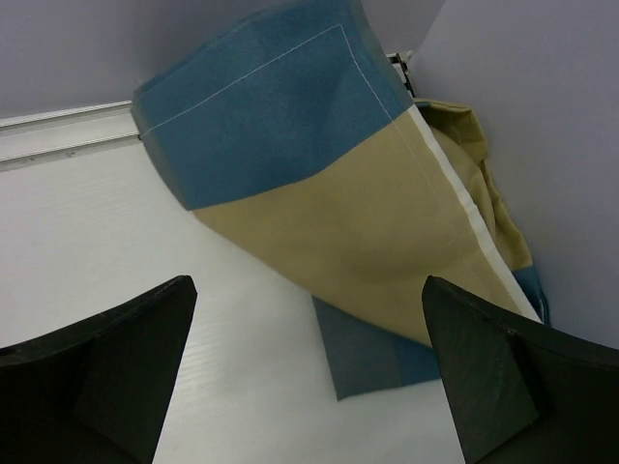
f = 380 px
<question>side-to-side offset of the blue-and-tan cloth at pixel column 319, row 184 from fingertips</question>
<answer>Right by 7 mm.</answer>
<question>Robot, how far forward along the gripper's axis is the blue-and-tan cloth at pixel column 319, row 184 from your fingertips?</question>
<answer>Approximately 82 mm.</answer>
